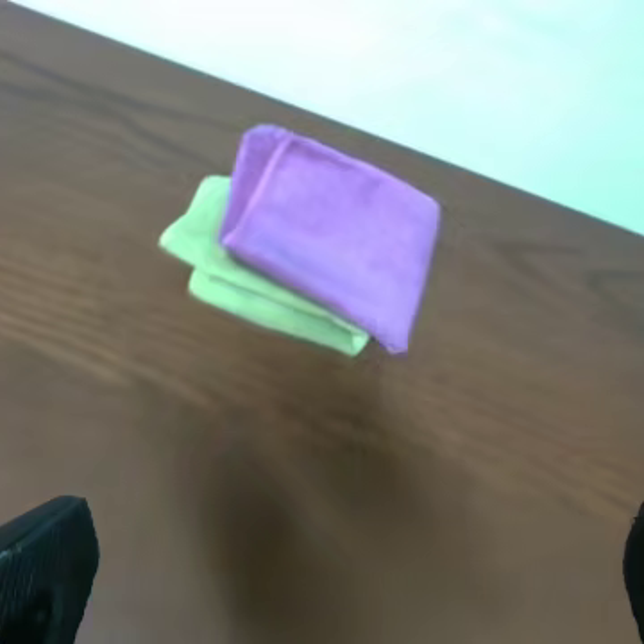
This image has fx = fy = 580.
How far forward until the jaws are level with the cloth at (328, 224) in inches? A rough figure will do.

About 13 inches.

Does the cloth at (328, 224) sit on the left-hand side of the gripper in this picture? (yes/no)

yes

